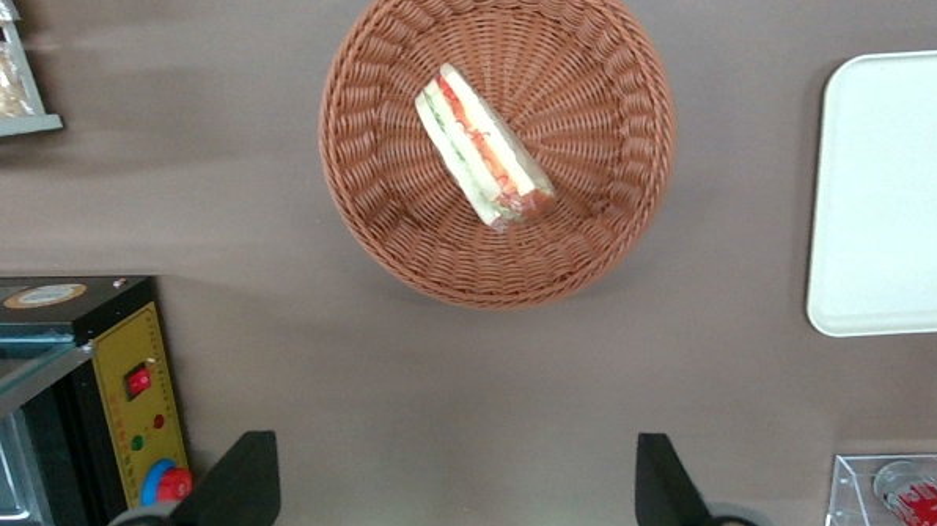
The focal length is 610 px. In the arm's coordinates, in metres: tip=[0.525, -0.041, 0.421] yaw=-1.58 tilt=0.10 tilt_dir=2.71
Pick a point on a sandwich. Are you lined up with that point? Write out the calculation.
Sandwich: pixel (483, 146)
Spot straight below the gripper: (504, 217)
Gap right in the picture ≈ -0.015 m
Gap up in the picture ≈ 0.048 m
Picture right, in the arm's axes = (cos(yaw), sin(yaw)) = (cos(-1.58), sin(-1.58)) = (-0.009, -1.000)
Picture up, in the arm's axes = (-sin(yaw), cos(yaw)) = (1.000, -0.009)
Move = gap right × picture right + gap up × picture up = -0.015 × (-0.009, -1.000) + 0.048 × (1.000, -0.009) = (0.048, 0.015) m
New position = tip + move = (0.525, -0.041) + (0.048, 0.015) = (0.573, -0.026) m
Length of the move = √(0.048² + 0.015²) = 0.050 m
Lined up (within 0.02 m)? 0.050 ≥ 0.02, so no
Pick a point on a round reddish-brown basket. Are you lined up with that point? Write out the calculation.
Round reddish-brown basket: pixel (354, 176)
Spot straight below the gripper: (504, 217)
Gap right in the picture ≈ -0.133 m
Gap up in the picture ≈ 0.018 m
Picture right, in the arm's axes = (cos(yaw), sin(yaw)) = (cos(-1.58), sin(-1.58)) = (-0.009, -1.000)
Picture up, in the arm's axes = (-sin(yaw), cos(yaw)) = (1.000, -0.009)
Move = gap right × picture right + gap up × picture up = -0.133 × (-0.009, -1.000) + 0.018 × (1.000, -0.009) = (0.019, 0.133) m
New position = tip + move = (0.525, -0.041) + (0.019, 0.133) = (0.544, 0.092) m
Length of the move = √(0.019² + 0.133²) = 0.134 m
Lined up (within 0.02 m)? 0.134 ≥ 0.02, so no
